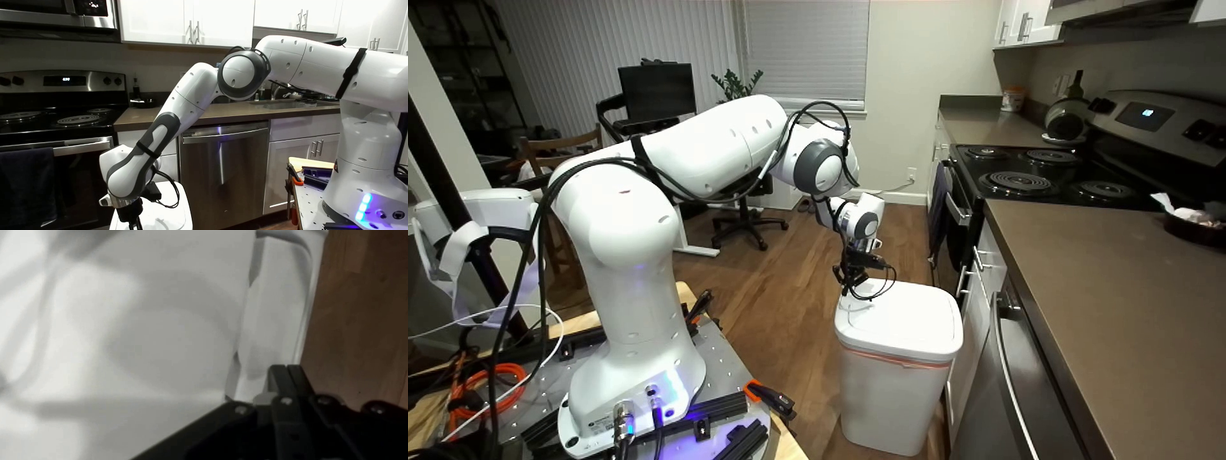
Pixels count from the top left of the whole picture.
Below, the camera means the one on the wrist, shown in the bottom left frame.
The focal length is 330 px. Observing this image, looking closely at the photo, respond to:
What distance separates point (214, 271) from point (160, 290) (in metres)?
0.026

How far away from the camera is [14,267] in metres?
0.133

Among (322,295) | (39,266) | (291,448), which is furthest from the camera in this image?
(322,295)

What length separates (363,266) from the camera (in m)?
0.803

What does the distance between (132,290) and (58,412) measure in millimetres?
61

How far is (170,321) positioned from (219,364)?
3.2 centimetres

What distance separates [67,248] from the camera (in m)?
0.135

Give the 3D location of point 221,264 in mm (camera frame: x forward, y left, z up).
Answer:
(152, -8, 36)

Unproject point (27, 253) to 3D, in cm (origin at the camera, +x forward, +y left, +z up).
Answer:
(13.3, 6.7, 3.5)

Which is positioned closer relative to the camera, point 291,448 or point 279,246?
point 291,448

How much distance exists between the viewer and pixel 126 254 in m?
0.140

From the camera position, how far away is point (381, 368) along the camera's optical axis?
2.821ft

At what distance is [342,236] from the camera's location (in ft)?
2.561

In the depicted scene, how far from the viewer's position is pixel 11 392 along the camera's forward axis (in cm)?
14.0

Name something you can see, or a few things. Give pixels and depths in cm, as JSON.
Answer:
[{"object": "lid", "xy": [156, 329], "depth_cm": 14.8}]

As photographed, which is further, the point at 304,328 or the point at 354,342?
the point at 354,342

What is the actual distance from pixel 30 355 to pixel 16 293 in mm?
25

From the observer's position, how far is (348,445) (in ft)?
0.304
